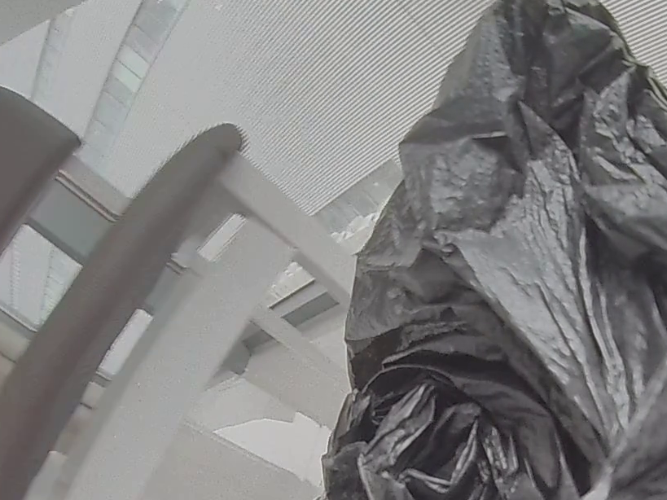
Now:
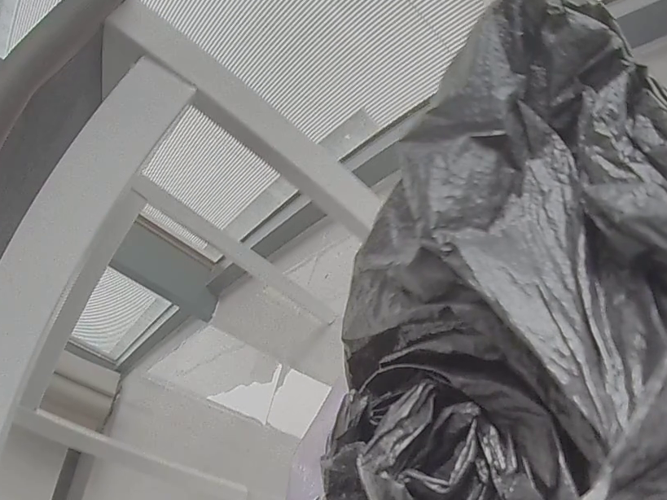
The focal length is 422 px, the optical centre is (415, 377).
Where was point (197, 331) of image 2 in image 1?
[230, 385]
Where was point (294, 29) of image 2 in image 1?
[346, 120]
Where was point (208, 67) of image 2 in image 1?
[305, 232]
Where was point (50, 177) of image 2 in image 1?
[167, 337]
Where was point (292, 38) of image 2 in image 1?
[344, 128]
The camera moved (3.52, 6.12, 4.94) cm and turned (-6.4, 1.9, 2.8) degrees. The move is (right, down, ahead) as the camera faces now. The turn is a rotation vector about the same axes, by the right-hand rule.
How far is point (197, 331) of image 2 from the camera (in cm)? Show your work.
Match in image 1: (230, 385)
Lens distortion: too large to triangulate
Depth by eye ~ 123.7 cm
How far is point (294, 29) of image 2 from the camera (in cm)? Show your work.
Match in image 1: (346, 120)
Lens distortion: too large to triangulate
Depth by eye ~ 58.7 cm
